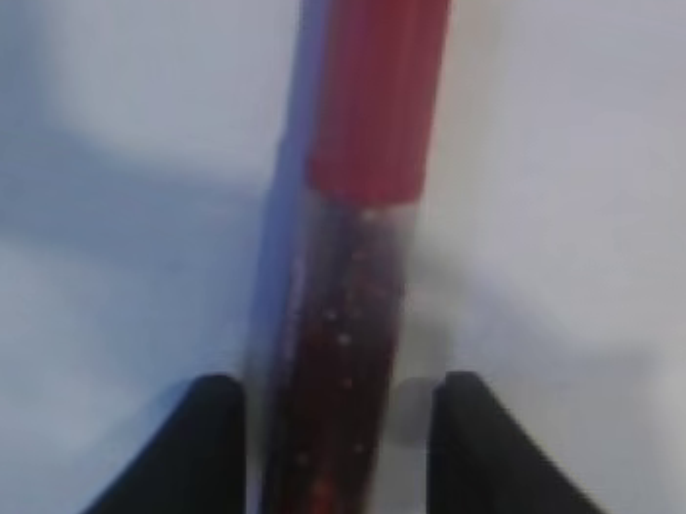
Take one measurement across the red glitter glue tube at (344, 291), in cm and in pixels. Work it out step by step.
True size: about 1.3 cm
Endpoints: (292, 284), (401, 299)
Apparent size = sqrt((401 - 292)^2 + (299 - 284)^2) = 110 px
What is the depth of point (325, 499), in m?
0.116
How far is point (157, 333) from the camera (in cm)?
11.8
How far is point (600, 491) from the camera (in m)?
0.132
